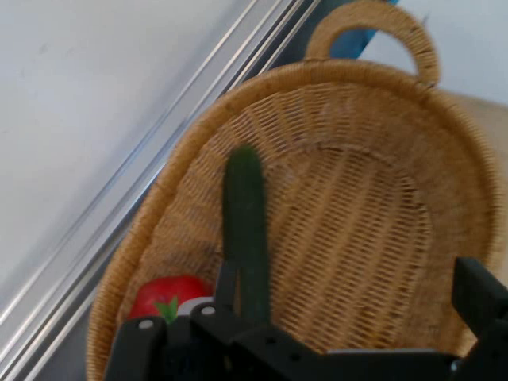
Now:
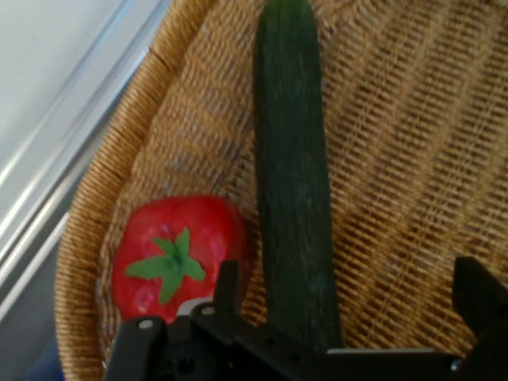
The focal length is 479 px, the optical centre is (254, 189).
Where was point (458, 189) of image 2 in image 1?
[354, 274]
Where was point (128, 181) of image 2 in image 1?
[137, 268]
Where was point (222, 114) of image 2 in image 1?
[202, 224]
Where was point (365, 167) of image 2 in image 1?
[296, 260]
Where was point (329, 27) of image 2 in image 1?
[271, 169]
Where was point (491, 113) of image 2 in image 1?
[373, 224]
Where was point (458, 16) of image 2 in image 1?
[351, 163]
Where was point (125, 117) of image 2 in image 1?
[138, 225]
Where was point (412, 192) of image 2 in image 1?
[325, 275]
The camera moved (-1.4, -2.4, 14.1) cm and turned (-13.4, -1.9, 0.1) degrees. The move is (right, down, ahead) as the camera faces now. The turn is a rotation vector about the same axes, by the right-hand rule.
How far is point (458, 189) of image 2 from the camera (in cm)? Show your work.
Same point in image 1: (354, 274)
Lens distortion: small
With the camera's turn undone = (354, 274) rotated by (13.4, 1.9, -0.1) degrees = (369, 161)
Parallax in x = 369 - 458 = -89 px
Pixels from centre = 369 - 254 = 115 px
Depth = (focal length * move right - pixels from centre * move ahead) / parallax = (479 * (-1.4) - 115 * 14.1) / (-89) = (-670.6 - 1621.5) / (-89) = -2292.1 / (-89) = 25.8 cm
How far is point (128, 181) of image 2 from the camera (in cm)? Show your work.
Same point in image 1: (137, 268)
Lens distortion: small
With the camera's turn undone = (137, 268) rotated by (13.4, 1.9, -0.1) degrees = (155, 155)
Parallax in x = 155 - 128 = 27 px
Pixels from centre = 155 - 254 = -99 px
Depth = (focal length * move right - pixels from centre * move ahead) / parallax = (479 * (-1.4) - (-99) * 14.1) / 27 = (-670.6 - (-1395.9)) / 27 = 725.3 / 27 = 26.9 cm
